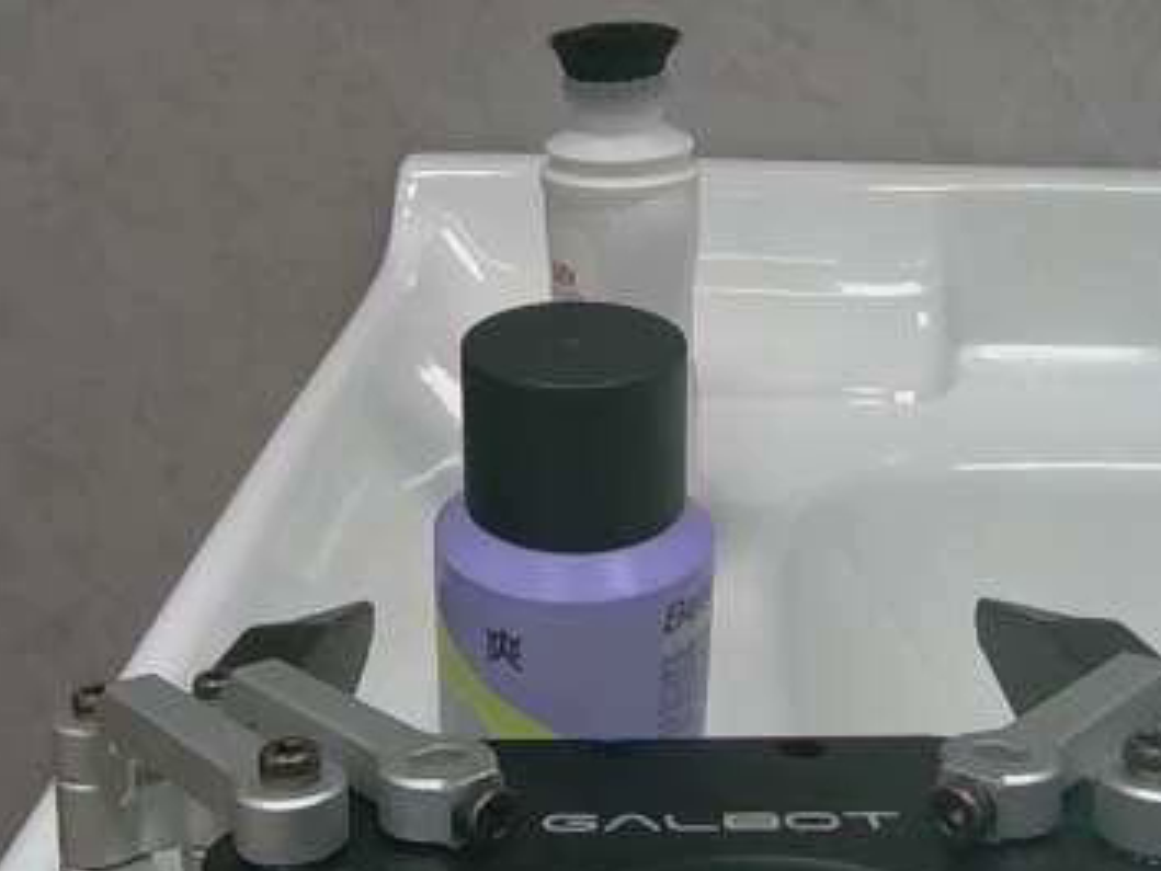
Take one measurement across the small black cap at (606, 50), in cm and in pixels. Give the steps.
Physical size ≈ 2.8 cm
Opposite edges: (554, 50), (669, 50)
Size in pixels = 669 − 554 = 115 px
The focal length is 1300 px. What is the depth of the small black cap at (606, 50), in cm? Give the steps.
Distance = focal length × physical size / size in pixels = 1300 × 2.8 / 115 = 31.7 cm
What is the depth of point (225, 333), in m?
0.571
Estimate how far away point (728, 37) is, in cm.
51.2
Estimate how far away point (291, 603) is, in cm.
31.2
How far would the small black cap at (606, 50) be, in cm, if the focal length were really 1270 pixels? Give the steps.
Distance = focal length × physical size / size in pixels = 1270 × 2.8 / 115 = 30.9 cm
